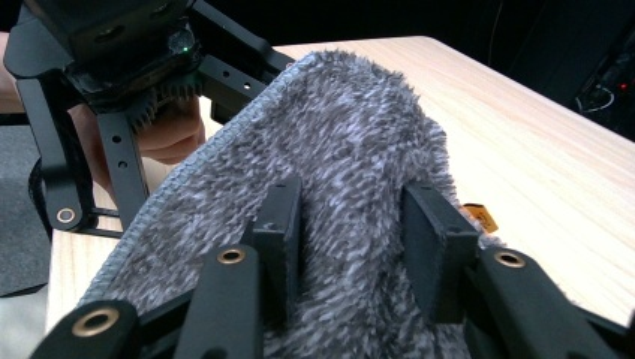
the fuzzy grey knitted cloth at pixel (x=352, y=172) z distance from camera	11.1 cm
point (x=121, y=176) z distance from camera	12.1 cm
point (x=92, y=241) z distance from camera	22.1 cm
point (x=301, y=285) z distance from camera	8.2 cm
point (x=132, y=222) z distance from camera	10.0 cm
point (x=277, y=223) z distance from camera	7.3 cm
